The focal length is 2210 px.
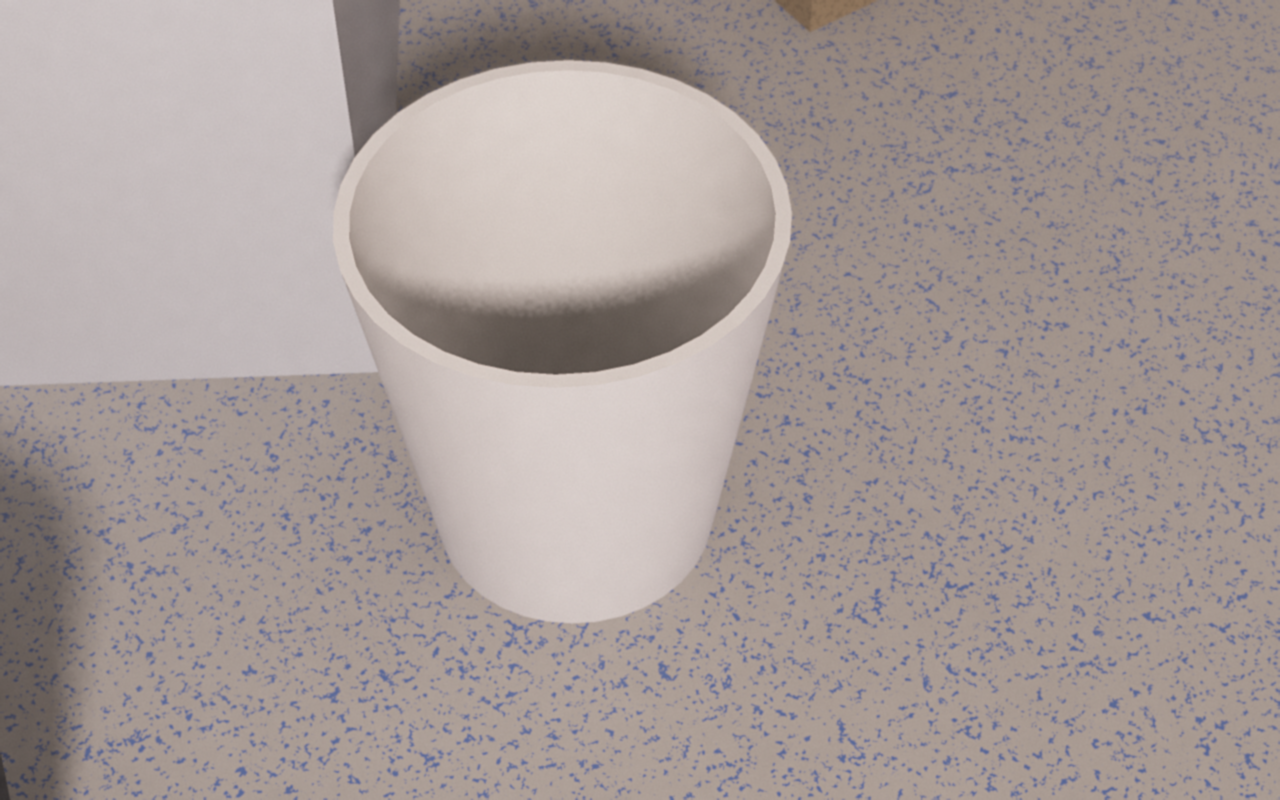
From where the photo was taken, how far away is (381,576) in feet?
1.56

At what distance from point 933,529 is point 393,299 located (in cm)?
13.0

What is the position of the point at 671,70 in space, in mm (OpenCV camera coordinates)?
(8, -87, 581)

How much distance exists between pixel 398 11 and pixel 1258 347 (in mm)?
241

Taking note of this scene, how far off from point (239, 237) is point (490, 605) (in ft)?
0.32

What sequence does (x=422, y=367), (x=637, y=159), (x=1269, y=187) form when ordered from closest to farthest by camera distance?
(x=422, y=367), (x=637, y=159), (x=1269, y=187)

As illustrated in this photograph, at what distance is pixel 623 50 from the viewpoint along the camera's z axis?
1.925 ft

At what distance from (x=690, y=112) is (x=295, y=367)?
4.93 inches

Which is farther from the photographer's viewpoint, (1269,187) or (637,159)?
(1269,187)

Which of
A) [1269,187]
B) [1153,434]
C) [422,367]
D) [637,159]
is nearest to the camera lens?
[422,367]

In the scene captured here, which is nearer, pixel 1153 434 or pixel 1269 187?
pixel 1153 434

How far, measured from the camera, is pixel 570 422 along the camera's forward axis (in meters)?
0.40

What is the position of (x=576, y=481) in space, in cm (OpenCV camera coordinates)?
(-1.2, 1.5, 41.8)

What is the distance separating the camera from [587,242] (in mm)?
472

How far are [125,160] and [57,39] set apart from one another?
0.03m

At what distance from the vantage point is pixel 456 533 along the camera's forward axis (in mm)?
455

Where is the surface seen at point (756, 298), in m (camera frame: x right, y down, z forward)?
(0.021, -0.019, 0.403)

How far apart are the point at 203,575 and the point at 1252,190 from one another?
0.896ft

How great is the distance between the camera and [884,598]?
1.551 ft

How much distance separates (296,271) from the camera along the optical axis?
0.49 meters

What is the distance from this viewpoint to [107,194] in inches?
18.39

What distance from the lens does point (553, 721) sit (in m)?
0.45

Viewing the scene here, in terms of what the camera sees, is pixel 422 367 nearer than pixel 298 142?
Yes
